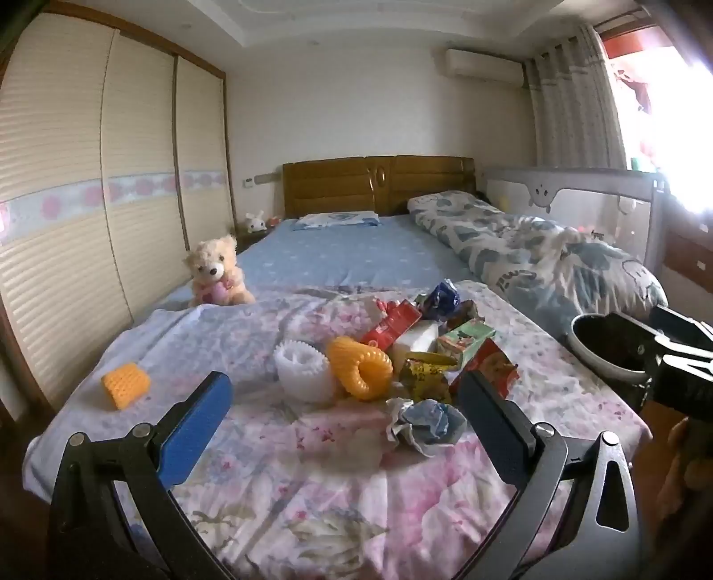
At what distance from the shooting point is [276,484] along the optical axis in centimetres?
20.2

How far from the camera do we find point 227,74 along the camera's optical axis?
2.010 meters

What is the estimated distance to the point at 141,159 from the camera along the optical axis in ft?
4.152

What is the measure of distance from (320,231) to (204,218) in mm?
1058

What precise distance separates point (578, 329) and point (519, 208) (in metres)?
1.567

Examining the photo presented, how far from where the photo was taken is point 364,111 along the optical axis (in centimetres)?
212.8

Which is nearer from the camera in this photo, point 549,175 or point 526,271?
point 526,271

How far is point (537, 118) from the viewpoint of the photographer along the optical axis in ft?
5.629

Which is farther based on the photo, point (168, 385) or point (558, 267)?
point (558, 267)

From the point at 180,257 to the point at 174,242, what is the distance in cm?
12.3

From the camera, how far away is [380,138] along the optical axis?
7.239 ft

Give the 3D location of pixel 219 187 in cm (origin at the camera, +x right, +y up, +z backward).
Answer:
(-117.0, 99.8, -227.9)

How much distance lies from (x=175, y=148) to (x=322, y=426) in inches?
85.88

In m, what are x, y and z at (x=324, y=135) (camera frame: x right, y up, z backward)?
(-0.173, 1.449, -2.240)

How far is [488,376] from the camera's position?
26.9 centimetres

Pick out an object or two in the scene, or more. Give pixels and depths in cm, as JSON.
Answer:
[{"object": "crumpled wrapper", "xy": [425, 422], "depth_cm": 22.5}]

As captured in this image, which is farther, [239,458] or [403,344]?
[403,344]

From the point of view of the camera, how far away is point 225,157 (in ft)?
7.620
